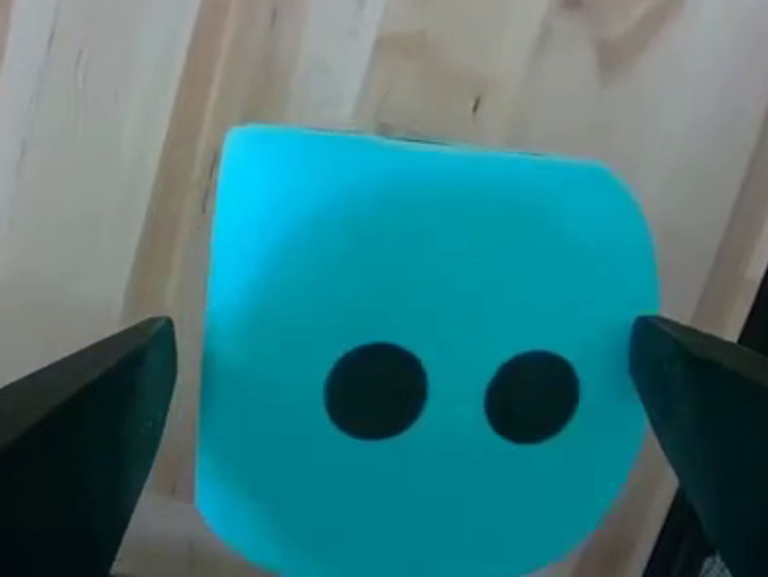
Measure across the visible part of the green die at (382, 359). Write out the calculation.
Real size ≈ 7.0 cm
Edges: (204, 344), (630, 382)
Apparent size = √((630 − 204)² + (382 − 344)²) = 428 px
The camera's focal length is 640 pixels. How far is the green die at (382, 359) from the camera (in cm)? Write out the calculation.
Depth = focal length × real size ÷ apparent size = 640 × 7.0 ÷ 428 = 10.5 cm
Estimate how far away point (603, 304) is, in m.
0.103
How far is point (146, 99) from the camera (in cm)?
16.3
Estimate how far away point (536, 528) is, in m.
0.108
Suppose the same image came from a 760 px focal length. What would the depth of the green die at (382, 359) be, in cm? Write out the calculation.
Depth = focal length × real size ÷ apparent size = 760 × 7.0 ÷ 428 = 12.4 cm
